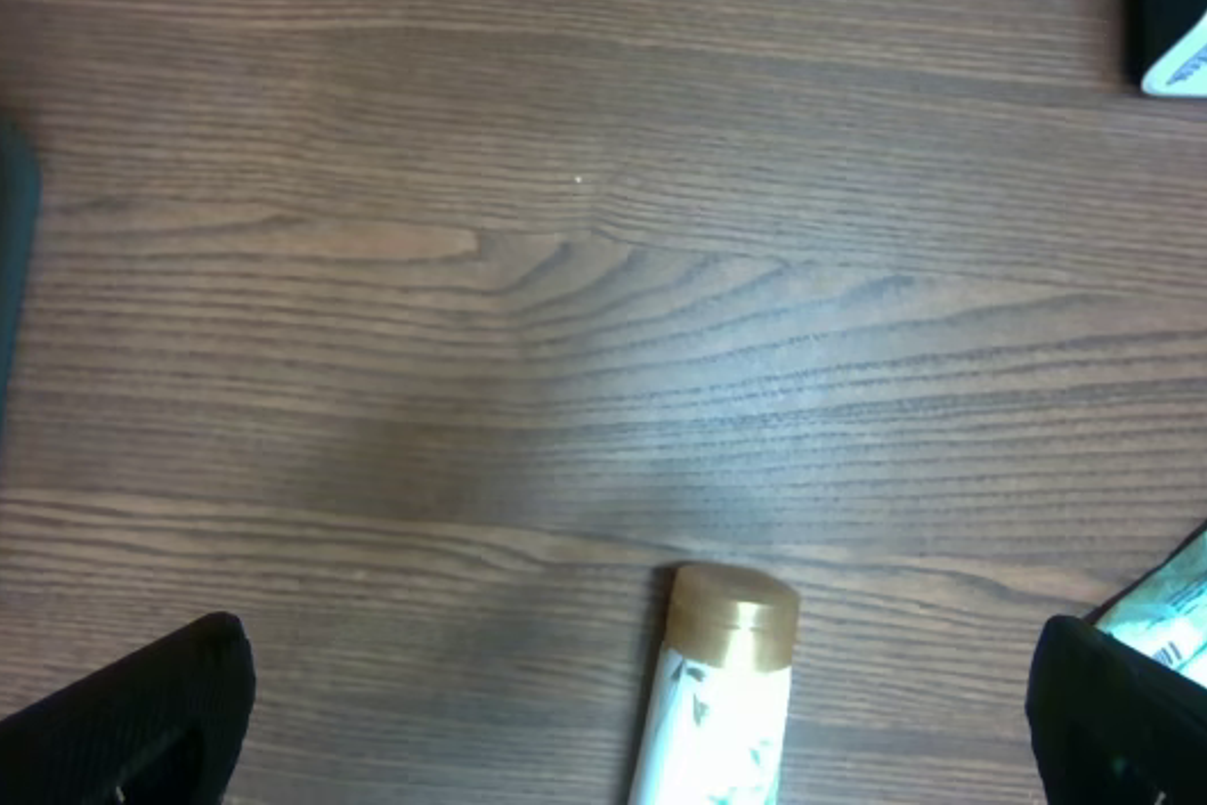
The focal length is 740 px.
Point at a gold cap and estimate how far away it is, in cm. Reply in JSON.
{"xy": [731, 607], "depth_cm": 26.0}
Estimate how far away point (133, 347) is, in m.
0.30
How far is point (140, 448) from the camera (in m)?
0.30
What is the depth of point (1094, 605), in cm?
31.1
